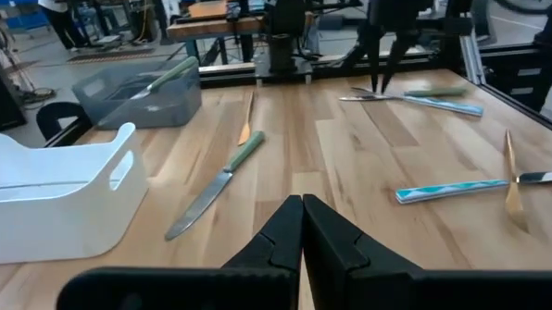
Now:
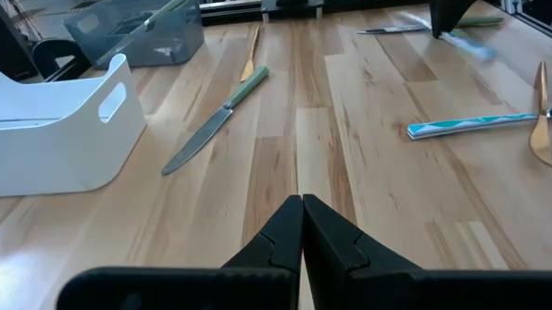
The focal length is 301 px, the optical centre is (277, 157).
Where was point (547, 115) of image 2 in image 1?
[517, 181]
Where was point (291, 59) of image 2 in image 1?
[284, 123]
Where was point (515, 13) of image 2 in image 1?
[480, 84]
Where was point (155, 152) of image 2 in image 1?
[158, 216]
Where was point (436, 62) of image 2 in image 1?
[417, 128]
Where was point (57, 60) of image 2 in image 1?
[60, 121]
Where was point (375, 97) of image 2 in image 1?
[364, 162]
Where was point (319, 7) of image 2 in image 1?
[308, 75]
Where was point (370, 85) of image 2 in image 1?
[359, 150]
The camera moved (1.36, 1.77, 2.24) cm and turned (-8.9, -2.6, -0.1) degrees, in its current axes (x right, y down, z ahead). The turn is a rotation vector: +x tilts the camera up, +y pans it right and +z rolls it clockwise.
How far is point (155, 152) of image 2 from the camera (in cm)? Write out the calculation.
In image 1: (158, 216)
Lens distortion: small
Corrected for the turn = (158, 216) rotated by (8.9, 2.6, 0.1) degrees = (175, 168)
Parallax in x = 175 − 155 = 20 px
Pixels from centre = 175 − 277 = -102 px
Depth = (focal length × move right − pixels from centre × move ahead) ÷ parallax = (301 × 1.36 − (-102) × 2.24) ÷ 20 = (409.36 − (-228.48)) ÷ 20 = 637.84 ÷ 20 = 31.9 cm
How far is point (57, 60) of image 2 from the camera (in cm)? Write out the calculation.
In image 1: (60, 121)
Lens distortion: small
Corrected for the turn = (60, 121) rotated by (8.9, 2.6, 0.1) degrees = (74, 74)
Parallax in x = 74 − 57 = 17 px
Pixels from centre = 74 − 277 = -203 px
Depth = (focal length × move right − pixels from centre × move ahead) ÷ parallax = (301 × 1.36 − (-203) × 2.24) ÷ 17 = (409.36 − (-454.72)) ÷ 17 = 864.08 ÷ 17 = 50.8 cm
